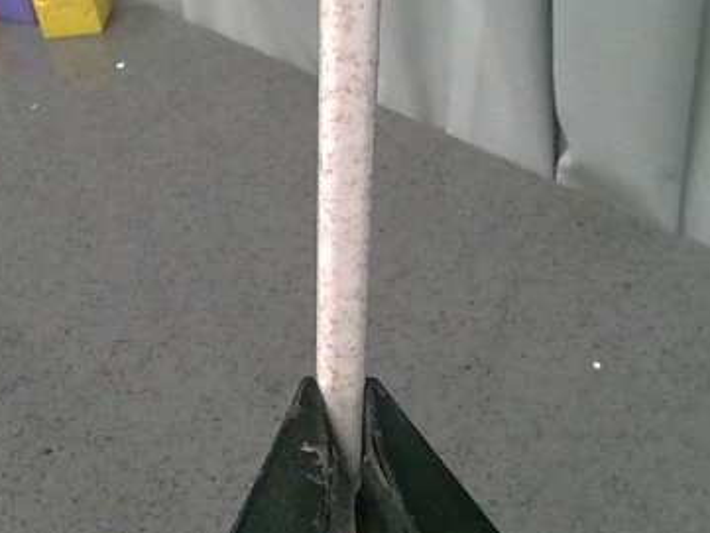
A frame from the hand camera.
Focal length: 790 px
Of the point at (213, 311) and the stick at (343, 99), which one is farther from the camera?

The point at (213, 311).

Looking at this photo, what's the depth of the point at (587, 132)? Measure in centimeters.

Roughly 48.3 centimetres from the viewpoint.

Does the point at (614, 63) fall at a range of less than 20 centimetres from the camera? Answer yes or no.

No.

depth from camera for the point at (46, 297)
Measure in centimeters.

Estimated at 47.4 centimetres.

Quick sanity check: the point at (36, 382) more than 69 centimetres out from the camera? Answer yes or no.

No.

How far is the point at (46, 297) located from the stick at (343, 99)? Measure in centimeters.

About 44.0 centimetres, straight-line.

